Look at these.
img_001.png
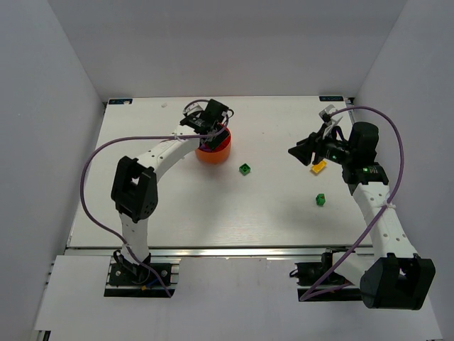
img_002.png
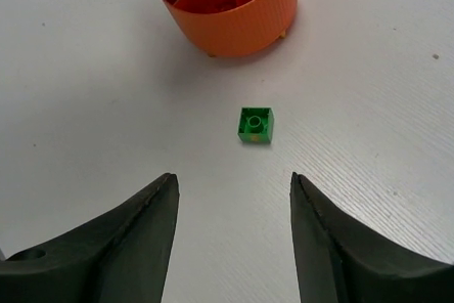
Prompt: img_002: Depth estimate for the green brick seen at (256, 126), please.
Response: 41.3 centimetres.

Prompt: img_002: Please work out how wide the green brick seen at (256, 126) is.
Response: 3.6 centimetres.

